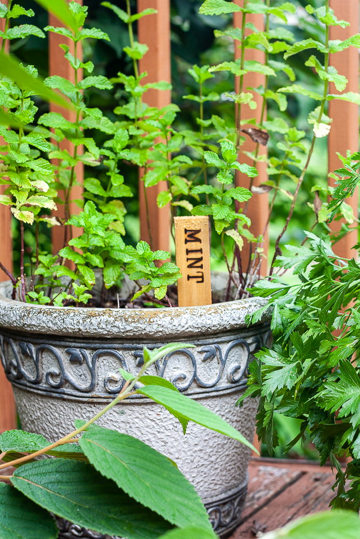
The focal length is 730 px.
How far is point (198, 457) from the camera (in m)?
0.818
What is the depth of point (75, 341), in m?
0.782
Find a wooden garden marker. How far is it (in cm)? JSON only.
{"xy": [193, 260], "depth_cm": 84.9}
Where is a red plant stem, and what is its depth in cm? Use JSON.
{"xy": [22, 263], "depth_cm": 88.5}
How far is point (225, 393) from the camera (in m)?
0.817
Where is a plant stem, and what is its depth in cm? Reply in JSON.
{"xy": [313, 142], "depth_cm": 93.5}
